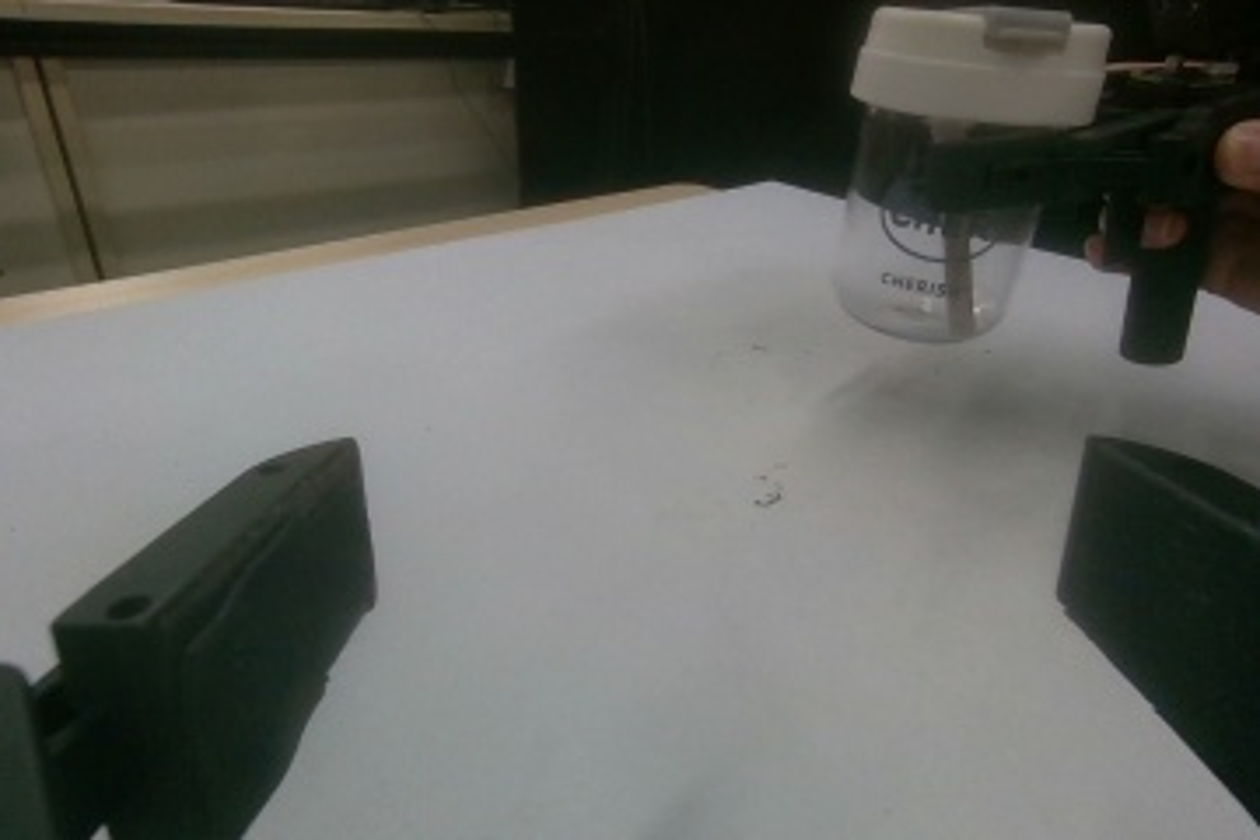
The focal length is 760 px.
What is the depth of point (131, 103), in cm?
128.0
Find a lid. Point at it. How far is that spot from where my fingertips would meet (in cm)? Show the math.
Where the fingertips would meet: at (705, 470), depth ~ 11.4 cm
Lid: at (999, 64), depth ~ 23.5 cm
Ahead = object depth - fingertip depth = 23.5 - 11.4 = 12.1 cm
Right of the fingertips ~ 10.2 cm
Down from the fingertips ~ -11.9 cm
Total distance = sqrt(ahead**2 + right**2 + down**2) = sqrt(12.1**2 + 10.2**2 + (-11.9)**2) = 19.8 cm
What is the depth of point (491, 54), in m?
1.690
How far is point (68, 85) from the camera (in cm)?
121.1
